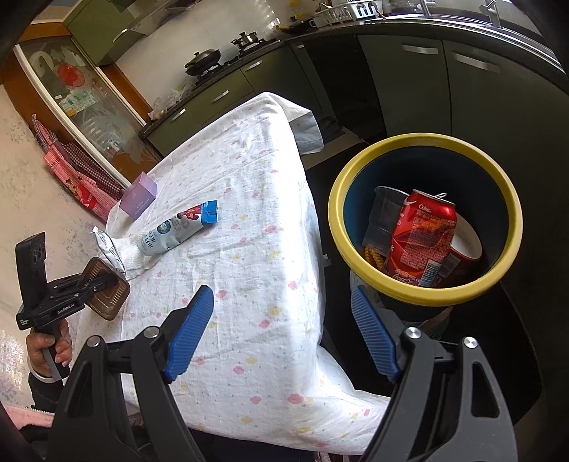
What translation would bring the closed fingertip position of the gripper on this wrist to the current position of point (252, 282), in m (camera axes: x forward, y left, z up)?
(0.048, 0.025, -0.004)

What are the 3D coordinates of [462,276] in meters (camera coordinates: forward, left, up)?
(0.200, -0.226, -0.055)

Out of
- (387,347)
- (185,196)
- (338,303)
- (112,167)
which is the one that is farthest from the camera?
(112,167)

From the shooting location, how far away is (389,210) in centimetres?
26.4

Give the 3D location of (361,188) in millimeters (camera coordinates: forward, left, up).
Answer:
(276, -108, 60)

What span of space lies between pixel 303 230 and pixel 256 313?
9.0 centimetres

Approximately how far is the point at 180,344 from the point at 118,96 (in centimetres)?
202.1

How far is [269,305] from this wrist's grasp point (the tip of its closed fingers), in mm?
35

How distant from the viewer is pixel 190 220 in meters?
0.246

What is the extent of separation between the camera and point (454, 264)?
0.654 ft

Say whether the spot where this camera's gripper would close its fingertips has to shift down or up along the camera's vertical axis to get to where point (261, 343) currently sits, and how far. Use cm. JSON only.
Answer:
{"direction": "down", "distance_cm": 4.3}

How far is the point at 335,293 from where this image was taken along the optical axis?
32.89 inches

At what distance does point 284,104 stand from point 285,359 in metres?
0.486

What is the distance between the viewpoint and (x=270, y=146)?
290mm

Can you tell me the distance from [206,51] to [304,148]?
4.836 ft

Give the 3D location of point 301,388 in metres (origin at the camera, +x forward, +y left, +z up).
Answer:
(0.114, -0.013, -0.100)

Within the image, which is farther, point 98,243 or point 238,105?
point 238,105

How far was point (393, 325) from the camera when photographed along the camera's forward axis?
76mm

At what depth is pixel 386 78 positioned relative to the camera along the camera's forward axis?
57.6 centimetres

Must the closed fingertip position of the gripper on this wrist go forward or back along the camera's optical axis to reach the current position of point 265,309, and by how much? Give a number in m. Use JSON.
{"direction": "forward", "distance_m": 0.028}

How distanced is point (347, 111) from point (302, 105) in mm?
517

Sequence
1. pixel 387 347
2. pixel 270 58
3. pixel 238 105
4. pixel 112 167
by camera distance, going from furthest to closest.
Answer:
pixel 238 105 > pixel 270 58 > pixel 112 167 > pixel 387 347

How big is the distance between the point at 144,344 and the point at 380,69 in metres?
0.908

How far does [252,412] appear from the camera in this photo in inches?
4.43

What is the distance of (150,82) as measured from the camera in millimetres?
1377

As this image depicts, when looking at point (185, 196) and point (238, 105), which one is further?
point (238, 105)

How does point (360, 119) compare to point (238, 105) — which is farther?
point (238, 105)
